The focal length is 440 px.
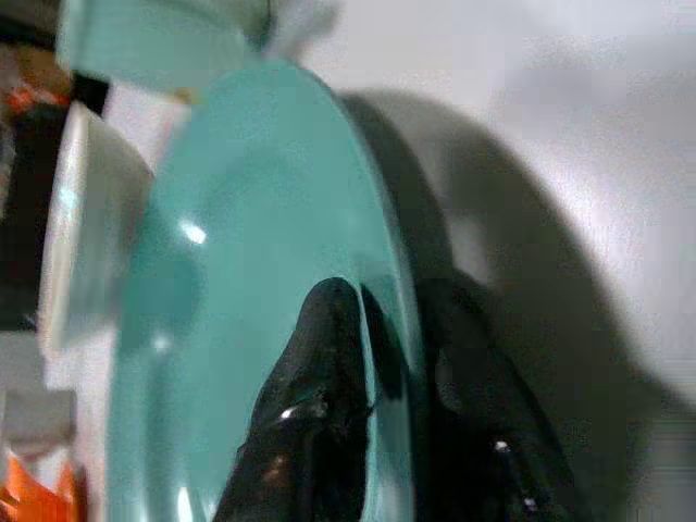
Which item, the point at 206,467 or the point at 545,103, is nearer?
the point at 545,103

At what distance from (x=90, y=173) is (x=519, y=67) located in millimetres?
200

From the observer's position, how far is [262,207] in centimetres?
15.8

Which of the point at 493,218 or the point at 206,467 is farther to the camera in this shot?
the point at 206,467

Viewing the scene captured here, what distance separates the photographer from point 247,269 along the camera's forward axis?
168 mm

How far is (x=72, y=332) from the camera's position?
0.22m

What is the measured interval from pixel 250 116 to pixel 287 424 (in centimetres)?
11.2

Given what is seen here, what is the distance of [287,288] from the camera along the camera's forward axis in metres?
0.14

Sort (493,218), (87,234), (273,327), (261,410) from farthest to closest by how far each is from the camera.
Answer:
(87,234) > (273,327) > (493,218) > (261,410)

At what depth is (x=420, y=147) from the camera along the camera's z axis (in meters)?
0.12

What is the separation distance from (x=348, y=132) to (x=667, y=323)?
0.06 m

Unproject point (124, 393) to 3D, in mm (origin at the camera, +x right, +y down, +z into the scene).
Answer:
(-112, 68, 222)

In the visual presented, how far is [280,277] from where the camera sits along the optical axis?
0.15 meters

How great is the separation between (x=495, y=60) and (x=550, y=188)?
0.109ft

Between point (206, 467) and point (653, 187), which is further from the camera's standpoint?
point (206, 467)

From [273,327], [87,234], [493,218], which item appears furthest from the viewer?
[87,234]

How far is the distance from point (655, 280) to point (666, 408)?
2.0 cm

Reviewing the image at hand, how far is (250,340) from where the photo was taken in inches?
6.35

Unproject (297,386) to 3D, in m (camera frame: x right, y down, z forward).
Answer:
(-0.007, 0.019, 0.065)

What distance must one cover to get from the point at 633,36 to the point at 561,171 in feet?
0.08

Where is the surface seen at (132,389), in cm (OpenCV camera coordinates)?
(-10.8, 6.6, 22.1)

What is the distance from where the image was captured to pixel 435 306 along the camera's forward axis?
0.258ft

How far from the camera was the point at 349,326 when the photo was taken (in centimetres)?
7.6
